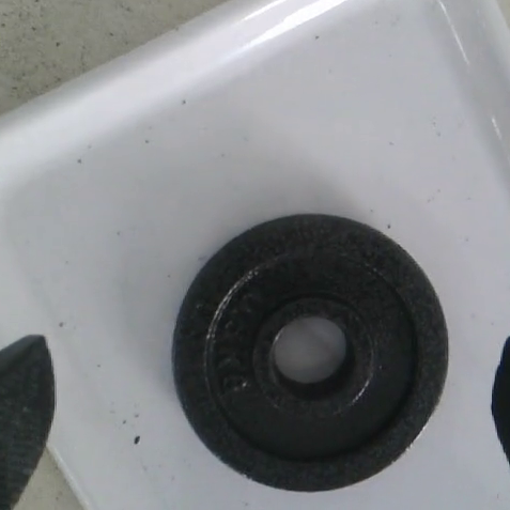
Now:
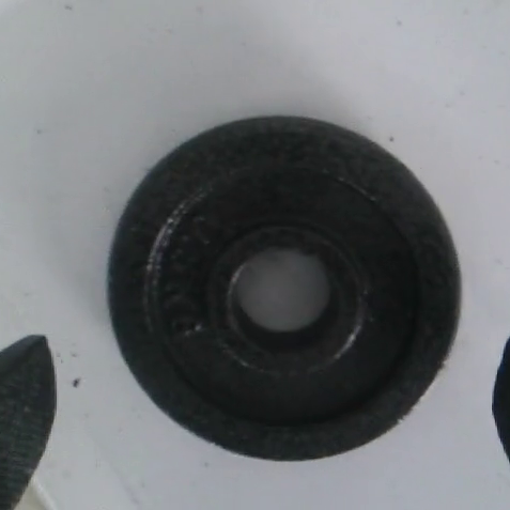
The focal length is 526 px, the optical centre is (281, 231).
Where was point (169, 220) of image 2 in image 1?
[225, 298]
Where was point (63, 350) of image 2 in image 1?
[126, 411]
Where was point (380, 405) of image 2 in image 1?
[393, 438]
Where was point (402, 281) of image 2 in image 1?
[404, 336]
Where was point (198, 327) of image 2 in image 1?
[244, 384]
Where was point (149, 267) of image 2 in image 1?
[208, 336]
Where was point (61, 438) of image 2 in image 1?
[122, 490]
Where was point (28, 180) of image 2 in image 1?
[103, 270]
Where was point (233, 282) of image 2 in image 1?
[273, 344]
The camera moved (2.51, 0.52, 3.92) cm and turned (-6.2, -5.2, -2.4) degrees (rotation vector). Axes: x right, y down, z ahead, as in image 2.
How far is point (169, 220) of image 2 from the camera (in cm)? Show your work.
Same point in image 1: (225, 298)
Lens distortion: small
Corrected for the turn = (225, 298) rotated by (6.2, 5.2, 2.4) degrees = (272, 239)
Shift in x = 272 - 169 = 103 px
Pixels from centre = 272 - 281 = -9 px
Depth = (focal length · move right - pixels from centre · move ahead) / shift = (526 · 2.51 - (-9) · 3.92) / 103 = (1320.26 - (-35.28)) / 103 = 1355.54 / 103 = 13.2 cm
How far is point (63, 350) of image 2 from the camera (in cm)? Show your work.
Same point in image 1: (126, 411)
Lens distortion: small
Corrected for the turn = (126, 411) rotated by (6.2, 5.2, 2.4) degrees = (175, 341)
Shift in x = 175 - 63 = 112 px
Pixels from centre = 175 - 281 = -106 px
Depth = (focal length · move right - pixels from centre · move ahead) / shift = (526 · 2.51 - (-106) · 3.92) / 112 = (1320.26 - (-415.52)) / 112 = 1735.78 / 112 = 15.5 cm
